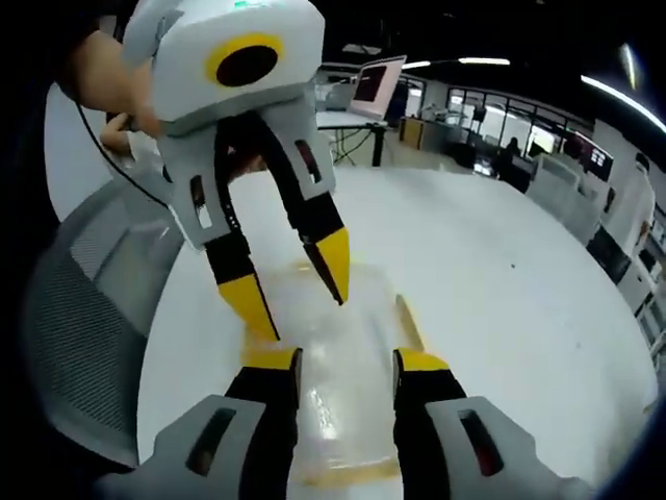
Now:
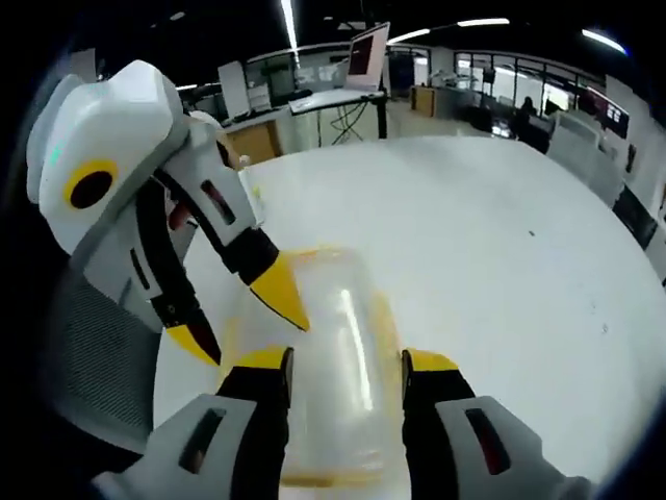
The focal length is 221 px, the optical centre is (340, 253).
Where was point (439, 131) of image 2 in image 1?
[424, 164]
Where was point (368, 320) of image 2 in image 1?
[376, 331]
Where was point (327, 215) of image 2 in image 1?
hidden
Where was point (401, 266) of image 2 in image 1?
[402, 285]
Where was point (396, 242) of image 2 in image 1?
[397, 263]
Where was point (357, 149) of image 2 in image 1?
[354, 173]
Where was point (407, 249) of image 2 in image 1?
[407, 271]
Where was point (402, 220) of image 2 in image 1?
[400, 244]
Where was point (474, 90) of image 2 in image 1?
[462, 126]
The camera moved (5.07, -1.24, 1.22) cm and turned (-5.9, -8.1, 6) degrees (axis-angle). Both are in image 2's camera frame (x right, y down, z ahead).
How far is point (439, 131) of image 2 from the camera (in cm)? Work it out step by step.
In image 1: (424, 164)
Lens distortion: too large to triangulate
Depth by eye ~ 310.1 cm
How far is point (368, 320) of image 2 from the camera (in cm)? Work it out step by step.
In image 1: (376, 331)
Lens distortion: small
With the camera's turn undone = (376, 331) rotated by (5.9, 8.1, -6) degrees = (414, 303)
Disparity in x = 414 - 368 = 46 px
Pixels from centre = 414 - 340 = 74 px
Depth = (focal length * move right - pixels from centre * move ahead) / disparity = (221 * 5.07 - 74 * 1.22) / 46 = (1120.47 - 90.28) / 46 = 1030.19 / 46 = 22.4 cm
